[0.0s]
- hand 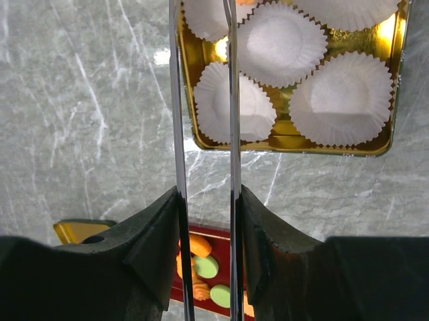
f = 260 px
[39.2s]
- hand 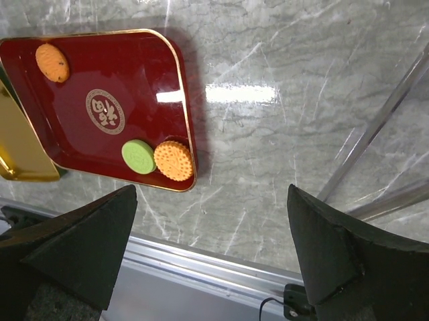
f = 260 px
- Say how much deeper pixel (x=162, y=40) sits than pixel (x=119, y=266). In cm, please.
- 10.2 centimetres.
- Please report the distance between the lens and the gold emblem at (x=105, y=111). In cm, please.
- 30.2 centimetres.
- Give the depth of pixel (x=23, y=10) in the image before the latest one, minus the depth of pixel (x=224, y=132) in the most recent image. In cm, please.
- 8.3 centimetres.
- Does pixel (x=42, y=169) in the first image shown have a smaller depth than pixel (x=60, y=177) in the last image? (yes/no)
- No.
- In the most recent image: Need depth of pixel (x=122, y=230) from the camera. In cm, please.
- 13.0 centimetres.
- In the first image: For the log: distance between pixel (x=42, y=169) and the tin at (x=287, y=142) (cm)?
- 45.7 centimetres.
